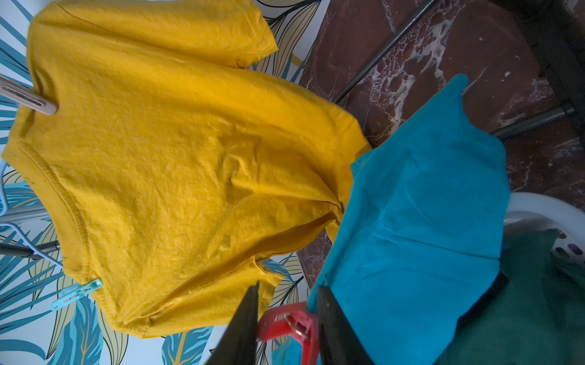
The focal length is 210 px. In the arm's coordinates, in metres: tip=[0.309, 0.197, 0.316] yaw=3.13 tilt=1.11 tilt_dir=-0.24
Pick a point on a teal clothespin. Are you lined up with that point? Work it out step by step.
Teal clothespin: pixel (78, 290)
Going straight down, the gripper lands at: (534, 196)
Offset right in the picture ≈ -0.261 m
Offset up in the picture ≈ -0.135 m
Picture right, in the arm's axes = (cos(yaw), sin(yaw)) = (cos(3.13), sin(3.13)) = (-1.000, 0.012)
Picture up, in the arm's axes = (-sin(yaw), cos(yaw)) = (-0.012, -1.000)
Move = offset right * picture right + offset up * picture up = -0.261 * (-1.000, 0.012) + (-0.135) * (-0.012, -1.000) = (0.263, 0.132) m
New position = tip + move = (0.309, 0.197) + (0.263, 0.132) = (0.572, 0.329) m
Length of the move = sqrt(0.263^2 + 0.132^2) = 0.294 m
Lined up (within 0.02 m)? 0.294 >= 0.02, so no
